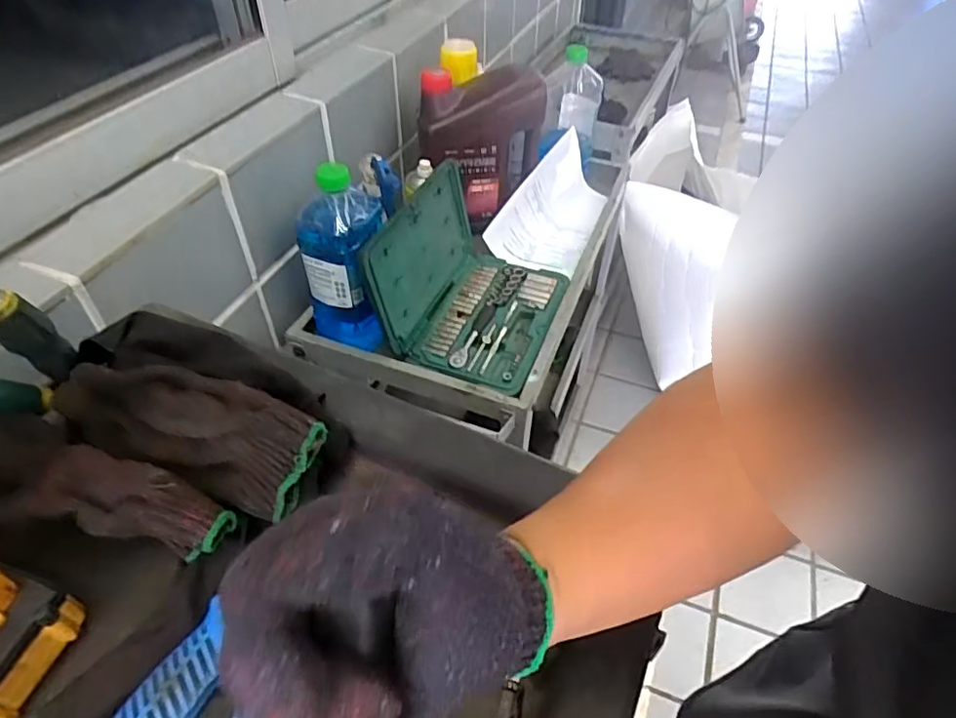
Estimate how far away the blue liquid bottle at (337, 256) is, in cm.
78.0
